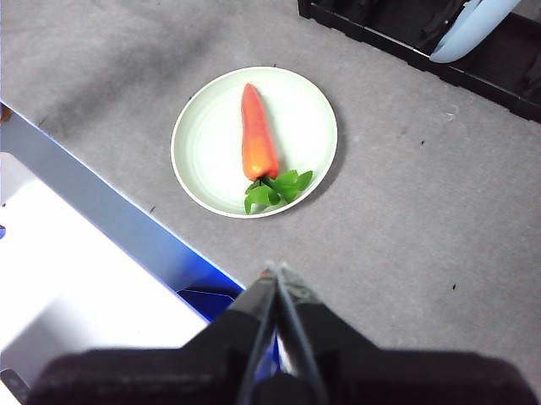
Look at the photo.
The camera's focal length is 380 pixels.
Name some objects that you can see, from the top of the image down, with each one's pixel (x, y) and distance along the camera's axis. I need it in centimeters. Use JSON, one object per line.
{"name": "black dish rack", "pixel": [505, 68], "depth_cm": 45.4}
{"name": "light green plate", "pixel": [206, 141], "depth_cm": 48.1}
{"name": "orange toy carrot", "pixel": [260, 164], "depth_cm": 41.9}

